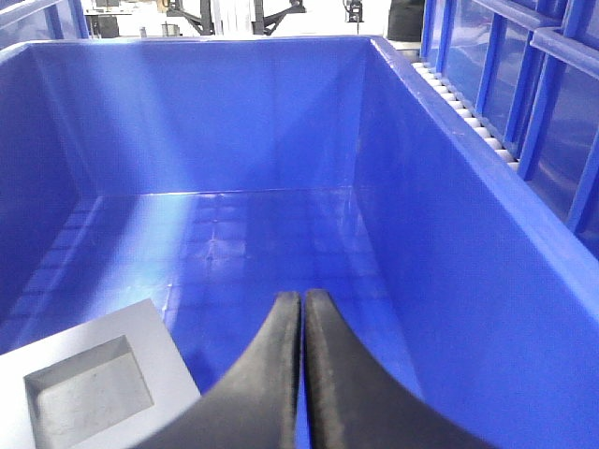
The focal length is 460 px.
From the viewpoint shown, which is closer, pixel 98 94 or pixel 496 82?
pixel 98 94

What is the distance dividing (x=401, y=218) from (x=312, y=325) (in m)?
0.259

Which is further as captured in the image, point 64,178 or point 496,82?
point 496,82

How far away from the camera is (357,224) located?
1.538 ft

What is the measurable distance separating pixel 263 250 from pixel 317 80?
0.179 meters

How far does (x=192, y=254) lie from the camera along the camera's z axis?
432 millimetres

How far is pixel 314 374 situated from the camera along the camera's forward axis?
0.088 meters

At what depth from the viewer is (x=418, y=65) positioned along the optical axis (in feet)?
3.044

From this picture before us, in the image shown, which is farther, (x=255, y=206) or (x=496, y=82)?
(x=496, y=82)

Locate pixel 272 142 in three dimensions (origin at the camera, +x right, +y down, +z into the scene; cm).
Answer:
(-2.8, -7.2, 49.9)

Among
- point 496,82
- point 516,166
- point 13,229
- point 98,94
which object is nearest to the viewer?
point 13,229

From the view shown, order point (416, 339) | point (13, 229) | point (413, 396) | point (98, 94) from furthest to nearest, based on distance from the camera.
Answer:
point (98, 94), point (13, 229), point (416, 339), point (413, 396)

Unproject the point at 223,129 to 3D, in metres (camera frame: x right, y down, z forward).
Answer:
(-0.080, -0.084, 0.488)

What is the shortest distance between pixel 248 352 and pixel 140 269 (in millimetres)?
354

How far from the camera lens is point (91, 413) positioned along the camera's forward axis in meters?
0.223

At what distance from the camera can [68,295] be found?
389 millimetres

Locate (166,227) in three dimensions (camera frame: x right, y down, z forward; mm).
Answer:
(-135, 19, 471)

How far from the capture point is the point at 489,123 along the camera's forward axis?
66.8 cm

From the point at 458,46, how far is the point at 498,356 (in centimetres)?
70.1

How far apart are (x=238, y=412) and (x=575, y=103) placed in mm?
471

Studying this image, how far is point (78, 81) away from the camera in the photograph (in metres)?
0.454

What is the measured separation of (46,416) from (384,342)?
0.218 m

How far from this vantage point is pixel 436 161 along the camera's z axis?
0.893 feet
